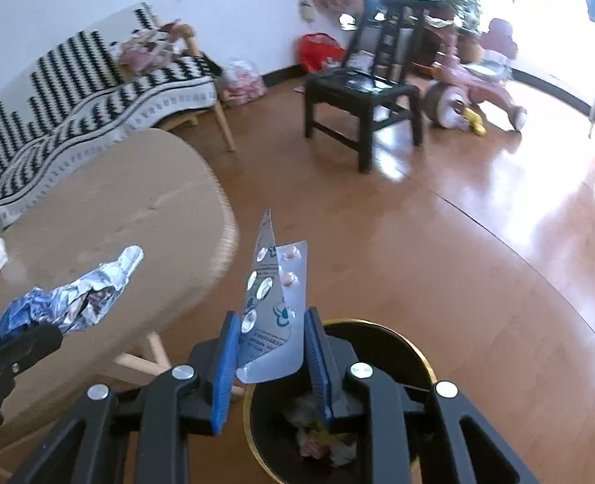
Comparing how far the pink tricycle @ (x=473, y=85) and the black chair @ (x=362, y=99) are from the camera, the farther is the pink tricycle.
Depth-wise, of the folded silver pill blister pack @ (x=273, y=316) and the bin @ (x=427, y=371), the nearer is the folded silver pill blister pack.
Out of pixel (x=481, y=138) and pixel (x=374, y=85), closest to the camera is pixel (x=374, y=85).
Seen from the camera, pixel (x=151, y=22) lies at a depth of 1.047 meters.
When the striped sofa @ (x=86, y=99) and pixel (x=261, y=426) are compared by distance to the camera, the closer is pixel (x=261, y=426).
